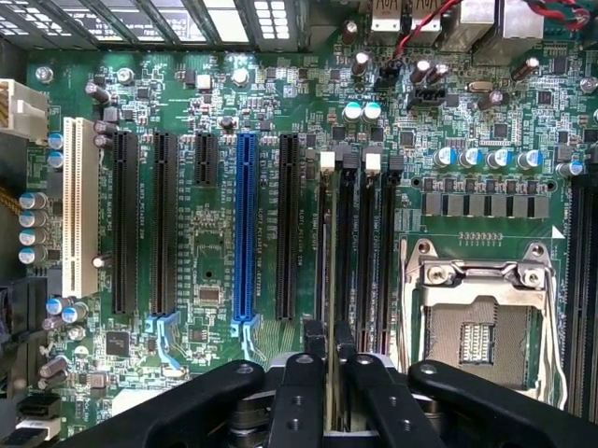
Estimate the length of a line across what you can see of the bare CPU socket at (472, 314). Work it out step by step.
Actual size ≈ 5.8 cm
Opposite edges: (424, 313), (541, 316)
Size in the image = √((541 - 424)² + (316 - 313)²) = 117 px
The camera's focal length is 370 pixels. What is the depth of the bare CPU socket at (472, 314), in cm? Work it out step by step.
Depth = focal length × actual size / size in the image = 370 × 5.8 / 117 = 18.3 cm
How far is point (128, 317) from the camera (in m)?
0.19
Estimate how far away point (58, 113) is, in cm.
18.4
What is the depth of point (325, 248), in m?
0.18
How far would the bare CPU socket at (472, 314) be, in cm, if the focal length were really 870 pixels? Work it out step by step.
Depth = focal length × actual size / size in the image = 870 × 5.8 / 117 = 43.1 cm
